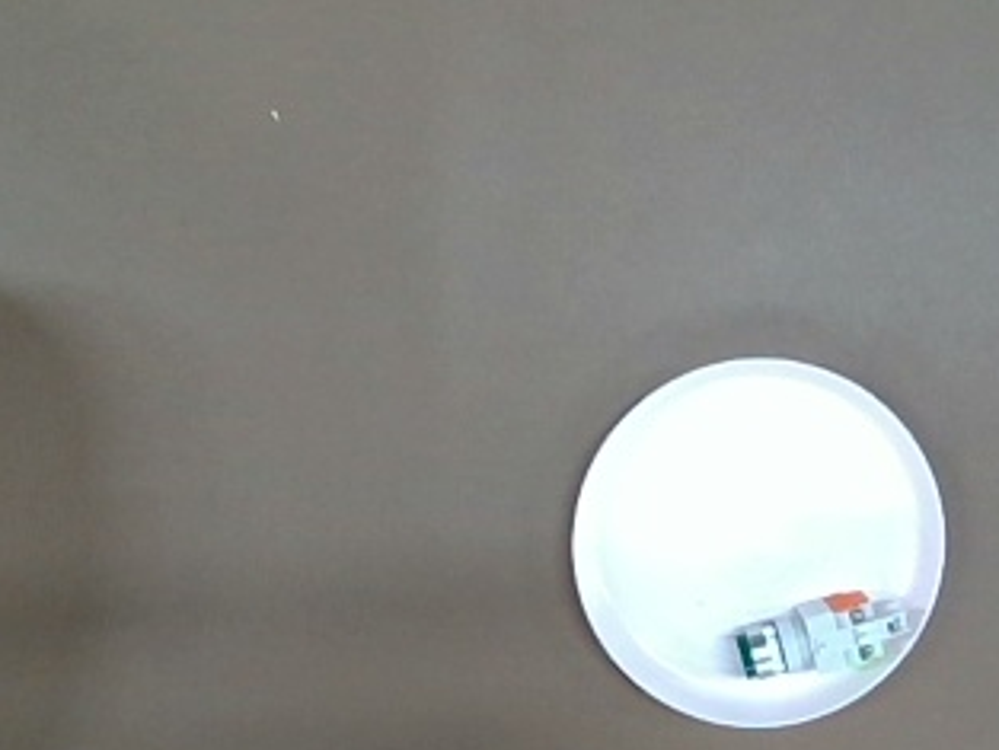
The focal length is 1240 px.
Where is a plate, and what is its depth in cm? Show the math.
Location: (758, 486)
Opposite edges: (627, 675), (892, 411)
Size in the image = √((892 - 627)² + (675 - 411)²) = 374 px
Actual size ≈ 18.7 cm
Distance = focal length × actual size / size in the image = 1240 × 18.7 / 374 = 62.0 cm
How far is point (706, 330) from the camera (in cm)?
62.0
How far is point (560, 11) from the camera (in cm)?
60.3
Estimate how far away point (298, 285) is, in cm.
61.9
